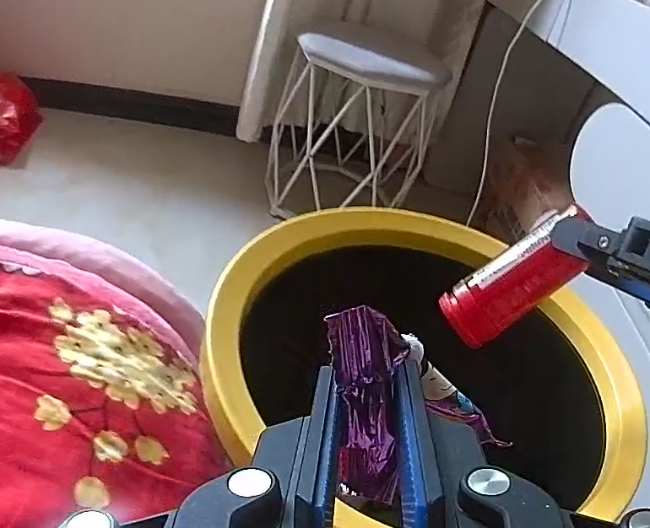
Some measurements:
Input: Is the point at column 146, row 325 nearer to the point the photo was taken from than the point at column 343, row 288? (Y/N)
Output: Y
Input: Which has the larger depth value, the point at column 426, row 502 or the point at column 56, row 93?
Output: the point at column 56, row 93
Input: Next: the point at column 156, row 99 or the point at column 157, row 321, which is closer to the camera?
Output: the point at column 157, row 321
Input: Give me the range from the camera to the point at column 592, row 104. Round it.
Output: about 131 cm
